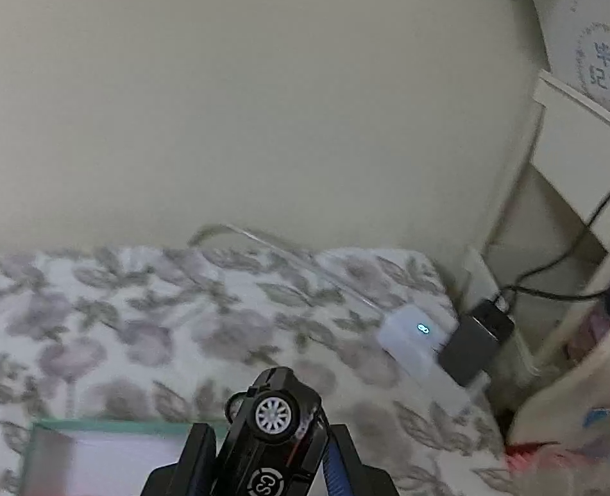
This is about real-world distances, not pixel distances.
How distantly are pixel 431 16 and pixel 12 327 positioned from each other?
550mm

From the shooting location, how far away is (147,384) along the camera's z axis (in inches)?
12.08

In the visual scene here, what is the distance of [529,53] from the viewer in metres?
0.383

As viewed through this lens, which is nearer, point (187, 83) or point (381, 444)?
point (381, 444)

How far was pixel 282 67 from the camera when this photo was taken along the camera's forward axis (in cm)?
38.0

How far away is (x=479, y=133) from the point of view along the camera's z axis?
0.446 meters

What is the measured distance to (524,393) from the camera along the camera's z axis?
0.399 m

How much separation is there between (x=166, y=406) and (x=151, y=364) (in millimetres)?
46

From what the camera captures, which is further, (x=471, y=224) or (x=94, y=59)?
(x=471, y=224)

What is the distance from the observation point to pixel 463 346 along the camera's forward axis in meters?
0.308

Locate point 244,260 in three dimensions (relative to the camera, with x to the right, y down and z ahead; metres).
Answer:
(-0.069, 0.013, 0.447)

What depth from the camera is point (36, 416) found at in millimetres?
260

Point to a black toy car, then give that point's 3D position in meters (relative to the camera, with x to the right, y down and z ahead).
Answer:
(261, 476), at (-0.011, 0.059, 0.090)

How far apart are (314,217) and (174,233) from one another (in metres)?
0.175

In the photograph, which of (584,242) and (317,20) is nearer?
(317,20)

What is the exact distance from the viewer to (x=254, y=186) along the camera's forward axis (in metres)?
0.458

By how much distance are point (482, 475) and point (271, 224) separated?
14.39 inches

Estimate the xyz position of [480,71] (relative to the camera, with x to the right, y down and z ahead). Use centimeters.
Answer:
(20.4, -21.4, 39.8)
